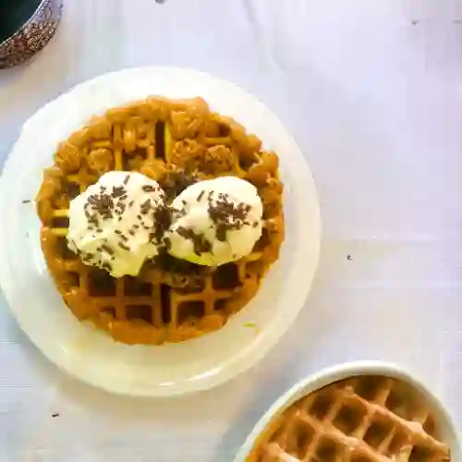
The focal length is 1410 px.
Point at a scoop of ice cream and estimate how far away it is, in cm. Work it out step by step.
Pixel: (117, 223)
Edge pixels: (91, 264), (145, 176)
Size in pixels = √((145 − 91)² + (264 − 176)²) = 103 px
True size ≈ 6.9 cm
Depth = focal length × true size / size in pixels = 1410 × 6.9 / 103 = 94.5 cm
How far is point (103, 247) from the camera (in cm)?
94.6
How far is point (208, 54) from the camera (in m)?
1.08
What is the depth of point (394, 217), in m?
1.08
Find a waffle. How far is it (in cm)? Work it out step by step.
Pixel: (175, 167)
Edge pixels: (143, 343), (173, 101)
Size in pixels = √((173 − 143)² + (343 − 101)²) = 244 px
True size ≈ 17.2 cm
Depth = focal length × true size / size in pixels = 1410 × 17.2 / 244 = 99.4 cm
